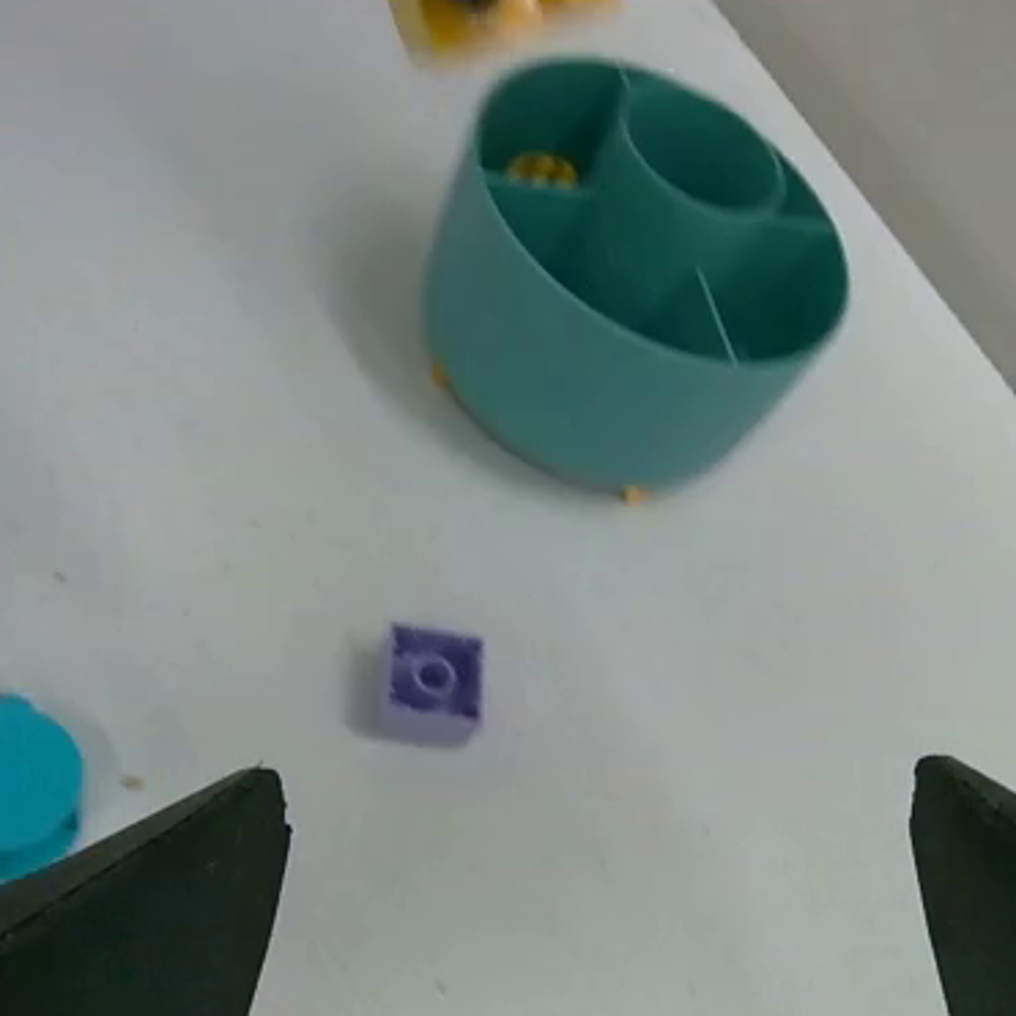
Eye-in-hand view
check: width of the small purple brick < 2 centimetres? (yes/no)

no

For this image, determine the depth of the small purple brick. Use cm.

34.7 centimetres

